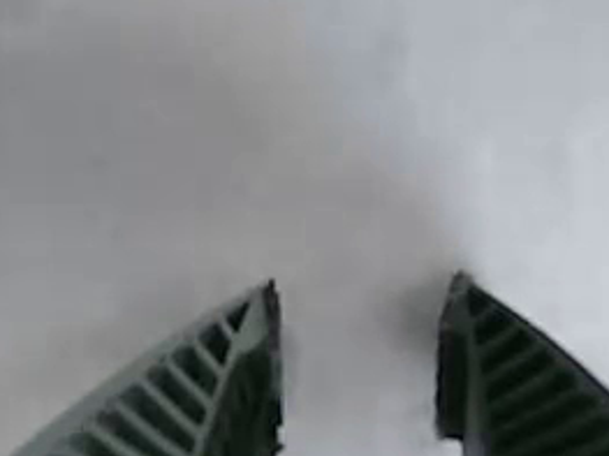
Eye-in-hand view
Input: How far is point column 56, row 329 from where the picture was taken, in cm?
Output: 13.8 cm
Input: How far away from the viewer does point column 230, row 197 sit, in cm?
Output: 13.0 cm
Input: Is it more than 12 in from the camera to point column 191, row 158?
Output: No
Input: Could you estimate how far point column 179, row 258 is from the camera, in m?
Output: 0.133 m
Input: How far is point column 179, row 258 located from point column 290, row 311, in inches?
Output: 0.6 in
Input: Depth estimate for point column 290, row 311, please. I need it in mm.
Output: 132 mm
